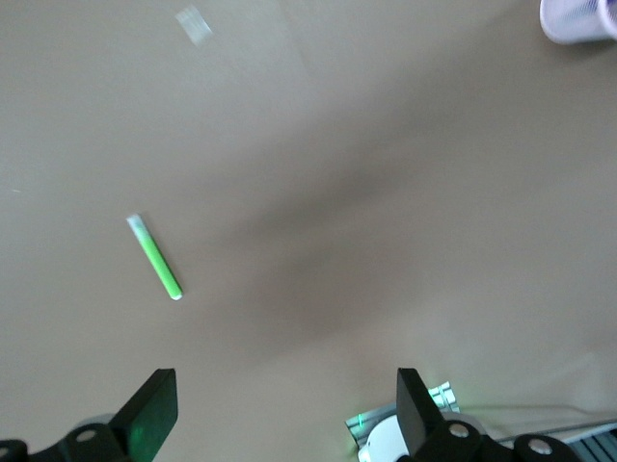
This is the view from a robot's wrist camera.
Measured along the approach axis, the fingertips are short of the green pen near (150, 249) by 33.8 cm.
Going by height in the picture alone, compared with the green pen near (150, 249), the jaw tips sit lower.
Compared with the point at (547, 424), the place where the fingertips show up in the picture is higher.
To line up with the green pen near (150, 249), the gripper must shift left.
